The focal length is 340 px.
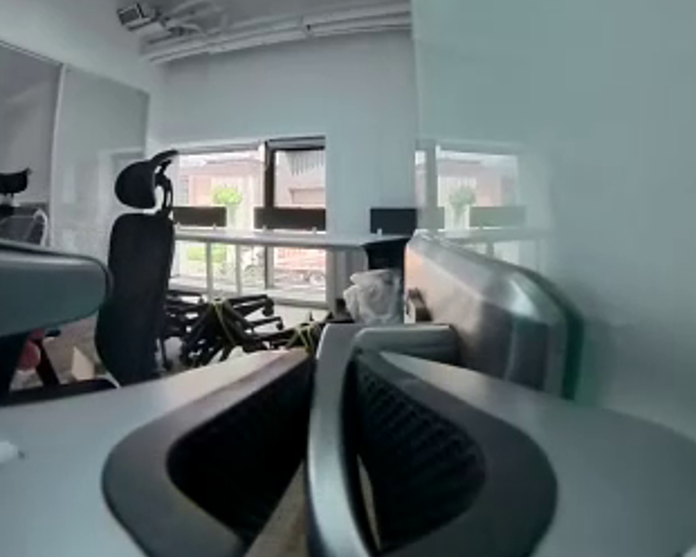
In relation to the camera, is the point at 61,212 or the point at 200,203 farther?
the point at 200,203

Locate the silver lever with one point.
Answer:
(324, 439)

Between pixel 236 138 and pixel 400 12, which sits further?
pixel 236 138

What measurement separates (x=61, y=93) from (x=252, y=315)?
8.959 feet

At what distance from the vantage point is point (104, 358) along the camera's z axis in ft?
3.23

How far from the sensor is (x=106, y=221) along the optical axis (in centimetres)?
316.5

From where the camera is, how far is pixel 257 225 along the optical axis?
3.47 metres

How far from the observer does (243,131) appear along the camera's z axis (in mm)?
3319

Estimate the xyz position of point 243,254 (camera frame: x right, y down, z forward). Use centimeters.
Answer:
(-116.4, -23.7, 371.7)

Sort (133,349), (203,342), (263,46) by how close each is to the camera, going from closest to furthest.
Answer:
(133,349), (203,342), (263,46)

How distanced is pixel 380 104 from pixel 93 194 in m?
3.08

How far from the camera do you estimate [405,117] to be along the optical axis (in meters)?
2.85

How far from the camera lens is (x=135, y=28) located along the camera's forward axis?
270.3 centimetres

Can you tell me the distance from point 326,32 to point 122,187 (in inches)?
108.06

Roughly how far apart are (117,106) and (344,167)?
8.519 ft

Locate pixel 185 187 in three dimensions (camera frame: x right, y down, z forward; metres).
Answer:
(-1.988, -1.032, 3.770)

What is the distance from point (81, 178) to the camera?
2.76 m

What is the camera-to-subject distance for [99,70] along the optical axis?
2554mm
